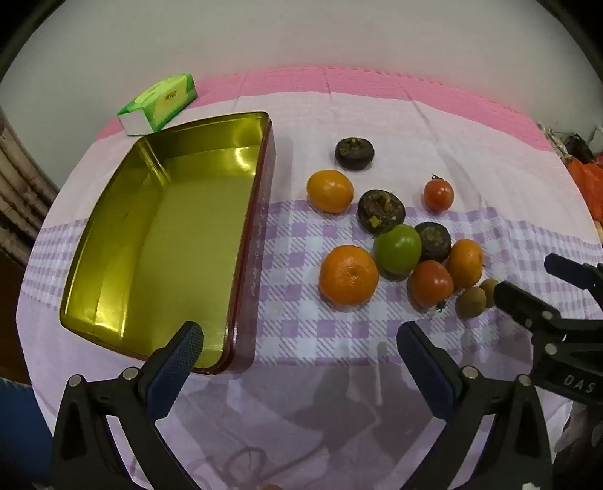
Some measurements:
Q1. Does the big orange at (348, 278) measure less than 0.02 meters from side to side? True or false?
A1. false

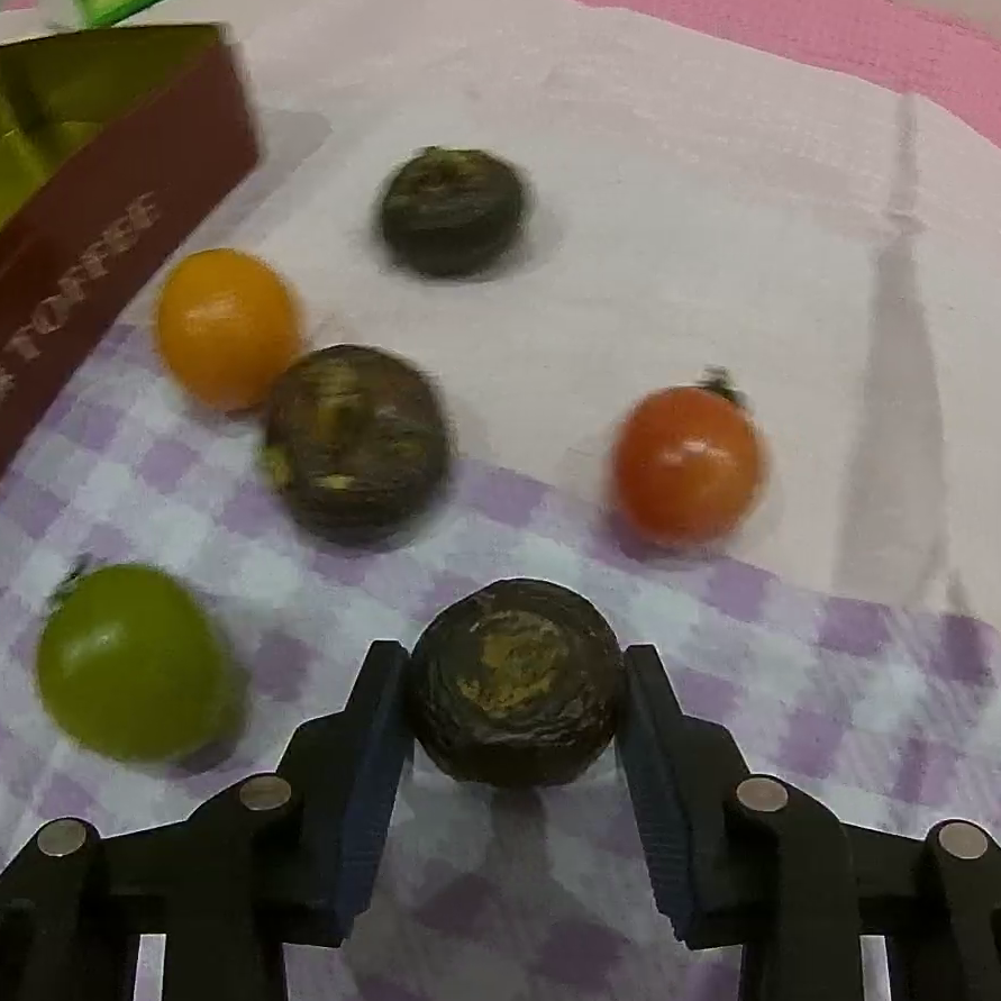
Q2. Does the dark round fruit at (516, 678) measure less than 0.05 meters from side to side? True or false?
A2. true

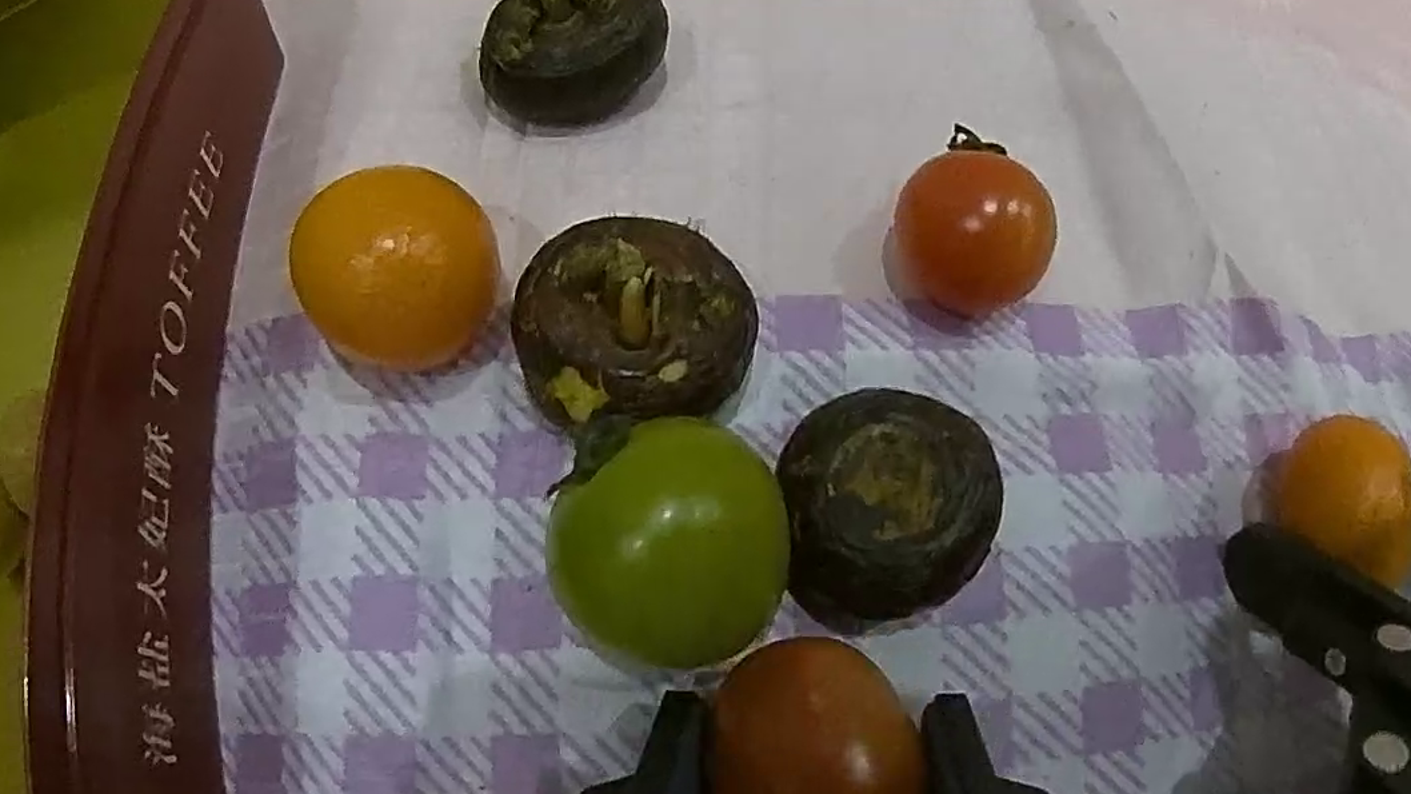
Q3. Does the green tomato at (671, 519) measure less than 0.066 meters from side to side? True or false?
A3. true

